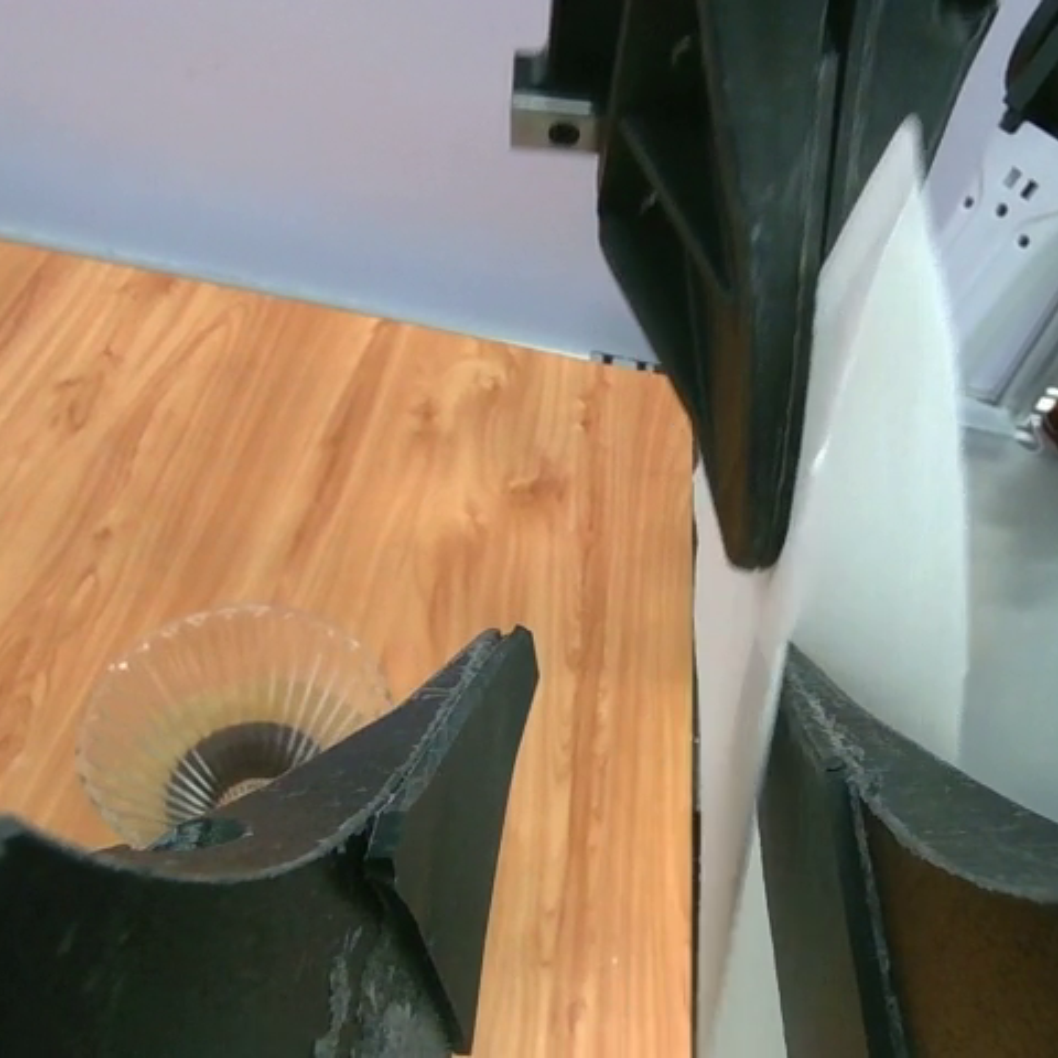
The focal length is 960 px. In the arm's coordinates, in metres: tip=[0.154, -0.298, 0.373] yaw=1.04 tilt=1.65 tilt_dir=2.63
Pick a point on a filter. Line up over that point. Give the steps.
Filter: pixel (878, 444)
Going straight down, the gripper lands: below the picture
Offset right in the picture ≈ 0.024 m
Offset up in the picture ≈ 0.003 m
Picture right, in the arm's axes = (cos(yaw), sin(yaw)) = (cos(1.04), sin(1.04)) = (0.506, 0.862)
Picture up, in the arm's axes = (-sin(yaw), cos(yaw)) = (-0.862, 0.506)
Move = offset right · picture right + offset up · picture up = 0.024 · (0.506, 0.862) + 0.003 · (-0.862, 0.506) = (0.010, 0.022) m
New position = tip + move = (0.154, -0.298) + (0.010, 0.022) = (0.164, -0.276) m
Distance to move = √(0.010² + 0.022²) = 0.024 m
Lined up before the move (within 0.02 m)? 0.024 ≥ 0.02, so no
